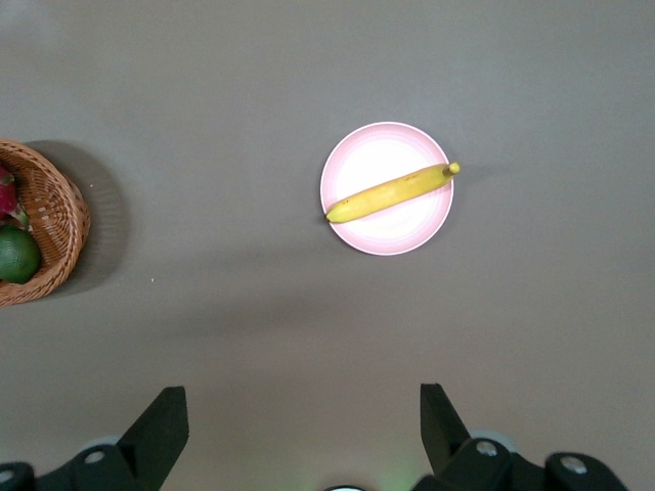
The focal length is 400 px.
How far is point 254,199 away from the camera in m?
0.627

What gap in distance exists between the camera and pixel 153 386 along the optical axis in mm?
690

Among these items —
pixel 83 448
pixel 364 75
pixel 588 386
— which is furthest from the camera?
pixel 83 448

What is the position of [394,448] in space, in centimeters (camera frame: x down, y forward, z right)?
(35.3, 68.9, 11.3)

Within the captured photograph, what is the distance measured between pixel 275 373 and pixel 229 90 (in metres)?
0.465

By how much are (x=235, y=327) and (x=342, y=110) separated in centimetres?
39.0

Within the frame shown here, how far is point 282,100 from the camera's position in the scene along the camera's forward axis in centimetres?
59.9

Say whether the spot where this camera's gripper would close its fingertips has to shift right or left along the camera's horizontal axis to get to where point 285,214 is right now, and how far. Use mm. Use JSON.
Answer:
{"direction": "left", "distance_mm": 60}

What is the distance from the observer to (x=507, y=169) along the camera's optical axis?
1.969ft

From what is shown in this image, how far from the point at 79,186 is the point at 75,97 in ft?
0.452

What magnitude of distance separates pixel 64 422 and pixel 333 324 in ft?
1.722

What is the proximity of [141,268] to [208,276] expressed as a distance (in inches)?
4.45

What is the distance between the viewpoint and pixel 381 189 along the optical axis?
582 mm

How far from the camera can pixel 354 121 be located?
1.966ft

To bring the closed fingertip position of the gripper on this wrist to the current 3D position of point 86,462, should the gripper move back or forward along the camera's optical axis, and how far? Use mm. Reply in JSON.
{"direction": "back", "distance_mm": 63}

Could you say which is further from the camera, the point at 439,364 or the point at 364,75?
the point at 439,364

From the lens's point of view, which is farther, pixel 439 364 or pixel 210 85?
pixel 439 364

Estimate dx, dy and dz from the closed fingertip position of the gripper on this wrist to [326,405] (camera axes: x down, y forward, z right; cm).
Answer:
(21.4, 51.7, 0.6)

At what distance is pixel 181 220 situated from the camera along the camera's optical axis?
2.093 feet

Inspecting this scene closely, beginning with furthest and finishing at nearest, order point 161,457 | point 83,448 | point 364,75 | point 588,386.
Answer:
point 83,448 > point 588,386 > point 364,75 > point 161,457

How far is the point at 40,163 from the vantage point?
1.835 ft

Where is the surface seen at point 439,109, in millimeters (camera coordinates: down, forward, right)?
(-205, 590, 164)

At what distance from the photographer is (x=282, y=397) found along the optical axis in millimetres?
682

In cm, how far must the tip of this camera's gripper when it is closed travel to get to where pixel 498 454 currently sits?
8.4

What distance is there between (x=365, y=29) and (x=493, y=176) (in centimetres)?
29.1

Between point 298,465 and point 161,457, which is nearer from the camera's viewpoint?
point 161,457

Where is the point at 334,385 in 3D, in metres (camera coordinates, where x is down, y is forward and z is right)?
(0.235, 0.674, 0.007)
